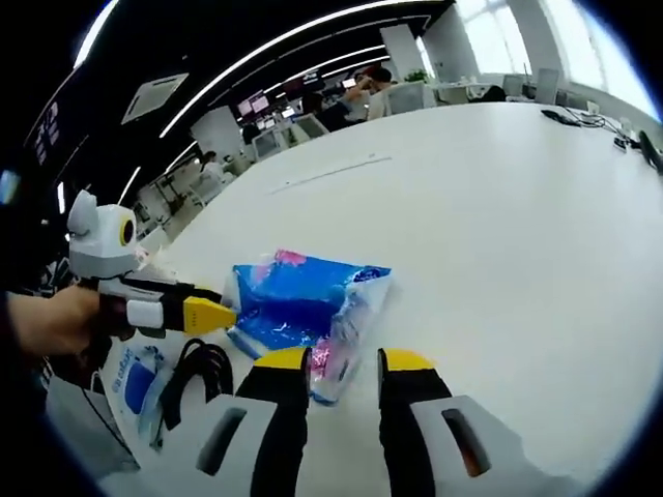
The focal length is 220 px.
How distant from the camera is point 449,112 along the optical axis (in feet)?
1.895

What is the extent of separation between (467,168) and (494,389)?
0.276 metres

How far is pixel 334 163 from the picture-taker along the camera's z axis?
46.6 centimetres

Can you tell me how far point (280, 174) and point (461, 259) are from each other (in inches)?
22.28

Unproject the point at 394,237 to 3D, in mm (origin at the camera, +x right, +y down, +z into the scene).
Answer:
(50, -14, 202)

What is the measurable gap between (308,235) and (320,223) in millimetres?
26

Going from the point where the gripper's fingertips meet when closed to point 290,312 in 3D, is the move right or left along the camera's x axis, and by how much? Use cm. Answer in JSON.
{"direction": "left", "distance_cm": 4.8}

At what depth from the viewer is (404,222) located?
215 mm

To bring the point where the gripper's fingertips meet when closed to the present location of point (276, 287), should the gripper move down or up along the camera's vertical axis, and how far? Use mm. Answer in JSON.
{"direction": "up", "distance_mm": 27}

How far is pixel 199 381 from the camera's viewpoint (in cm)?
14.9

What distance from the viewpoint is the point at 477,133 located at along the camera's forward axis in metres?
0.349

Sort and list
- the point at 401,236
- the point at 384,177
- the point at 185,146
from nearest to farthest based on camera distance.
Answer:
the point at 401,236
the point at 384,177
the point at 185,146

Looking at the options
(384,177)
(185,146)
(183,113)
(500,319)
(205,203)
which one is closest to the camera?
(500,319)

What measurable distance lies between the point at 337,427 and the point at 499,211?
0.738 feet

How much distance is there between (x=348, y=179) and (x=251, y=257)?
202 millimetres

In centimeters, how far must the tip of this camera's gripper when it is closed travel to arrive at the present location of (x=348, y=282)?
5.0

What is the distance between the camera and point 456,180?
23.8 cm

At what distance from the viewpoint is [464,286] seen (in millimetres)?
134

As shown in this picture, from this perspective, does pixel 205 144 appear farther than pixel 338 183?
Yes

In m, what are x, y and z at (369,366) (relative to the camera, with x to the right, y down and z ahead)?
(0.017, 0.070, 0.121)

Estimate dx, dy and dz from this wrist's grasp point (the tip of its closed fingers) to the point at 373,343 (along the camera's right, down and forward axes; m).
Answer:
(0.010, 0.004, 0.005)

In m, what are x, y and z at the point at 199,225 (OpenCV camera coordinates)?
(-0.452, -0.088, 0.588)

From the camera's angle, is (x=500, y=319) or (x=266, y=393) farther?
(x=500, y=319)

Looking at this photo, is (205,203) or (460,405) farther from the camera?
(205,203)

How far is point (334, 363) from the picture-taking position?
4.62 inches

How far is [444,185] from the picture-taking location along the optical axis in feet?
0.779

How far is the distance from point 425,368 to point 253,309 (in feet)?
0.495
